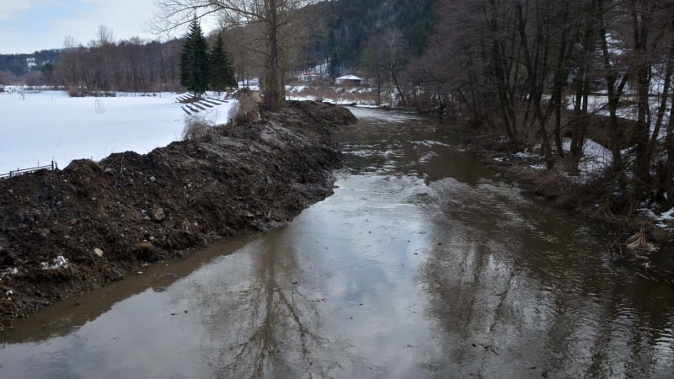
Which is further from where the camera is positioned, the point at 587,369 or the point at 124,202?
the point at 124,202

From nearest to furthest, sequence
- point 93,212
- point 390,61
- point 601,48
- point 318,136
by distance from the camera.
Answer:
point 93,212 < point 601,48 < point 318,136 < point 390,61

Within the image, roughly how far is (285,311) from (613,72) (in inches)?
388

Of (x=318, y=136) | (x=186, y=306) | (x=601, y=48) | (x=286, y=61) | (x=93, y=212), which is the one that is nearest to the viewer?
(x=186, y=306)

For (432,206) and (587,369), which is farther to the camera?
(432,206)

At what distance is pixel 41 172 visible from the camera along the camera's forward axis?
7.99 meters

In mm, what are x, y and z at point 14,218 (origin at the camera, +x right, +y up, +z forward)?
(-5247, -473, 6941)

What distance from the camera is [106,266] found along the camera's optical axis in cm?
731

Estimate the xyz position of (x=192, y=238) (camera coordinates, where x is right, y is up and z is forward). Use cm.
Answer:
(-297, -101, 877)

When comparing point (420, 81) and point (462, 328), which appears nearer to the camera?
point (462, 328)

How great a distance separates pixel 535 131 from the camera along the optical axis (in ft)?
65.3

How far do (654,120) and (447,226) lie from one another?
5827 millimetres

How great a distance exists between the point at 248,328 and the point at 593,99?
59.4 ft

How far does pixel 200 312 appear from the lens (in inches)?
249

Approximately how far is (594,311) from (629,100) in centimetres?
679

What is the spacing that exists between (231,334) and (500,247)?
6022 mm

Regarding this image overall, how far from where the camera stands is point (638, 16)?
35.3 ft

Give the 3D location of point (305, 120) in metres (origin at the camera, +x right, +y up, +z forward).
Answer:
(-1.94, 4.26, 26.16)

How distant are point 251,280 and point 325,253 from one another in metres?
1.77

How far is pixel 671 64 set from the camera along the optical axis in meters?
9.00

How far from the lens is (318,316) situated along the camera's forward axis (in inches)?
248

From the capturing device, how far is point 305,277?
7.55 m

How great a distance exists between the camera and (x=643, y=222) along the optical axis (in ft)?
32.6
